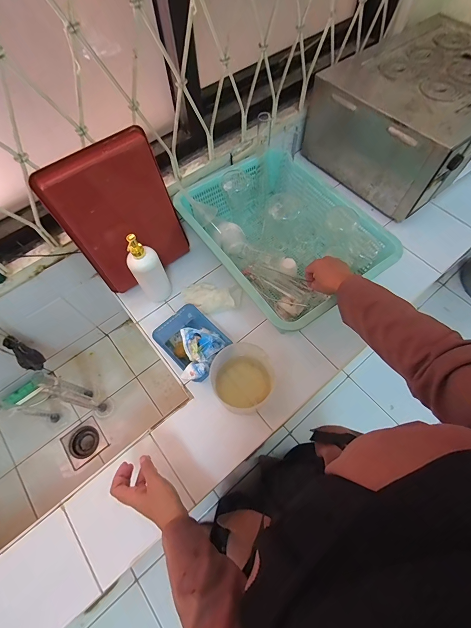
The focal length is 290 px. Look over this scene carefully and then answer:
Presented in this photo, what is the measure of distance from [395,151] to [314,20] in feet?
1.199

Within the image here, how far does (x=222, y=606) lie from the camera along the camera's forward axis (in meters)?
0.340

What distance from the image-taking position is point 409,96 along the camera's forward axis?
713 millimetres

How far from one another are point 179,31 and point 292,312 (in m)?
0.603

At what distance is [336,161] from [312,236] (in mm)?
295

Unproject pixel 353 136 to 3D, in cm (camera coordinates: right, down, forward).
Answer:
(32.0, -48.2, 78.3)

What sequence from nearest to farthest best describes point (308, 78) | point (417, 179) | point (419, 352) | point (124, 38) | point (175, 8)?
point (419, 352)
point (124, 38)
point (175, 8)
point (417, 179)
point (308, 78)

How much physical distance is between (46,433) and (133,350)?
34.6cm

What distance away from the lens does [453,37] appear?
2.793 feet

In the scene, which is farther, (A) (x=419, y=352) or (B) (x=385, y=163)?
(B) (x=385, y=163)

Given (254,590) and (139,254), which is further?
(139,254)

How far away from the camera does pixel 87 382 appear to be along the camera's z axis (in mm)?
941

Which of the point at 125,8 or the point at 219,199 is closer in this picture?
the point at 125,8

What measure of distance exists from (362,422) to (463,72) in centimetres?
116.7

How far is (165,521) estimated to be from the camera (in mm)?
420

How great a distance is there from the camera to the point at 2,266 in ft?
1.959

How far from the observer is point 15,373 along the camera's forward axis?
869mm

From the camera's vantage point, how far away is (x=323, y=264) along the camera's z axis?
0.579m

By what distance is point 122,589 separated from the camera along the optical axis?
46.57 inches

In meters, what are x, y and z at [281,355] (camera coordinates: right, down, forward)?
(0.107, 0.095, 0.669)

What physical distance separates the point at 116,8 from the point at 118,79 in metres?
0.091

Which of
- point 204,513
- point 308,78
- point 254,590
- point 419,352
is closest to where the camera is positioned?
point 254,590

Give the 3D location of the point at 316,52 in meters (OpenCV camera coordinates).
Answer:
(0.211, -0.685, 0.755)
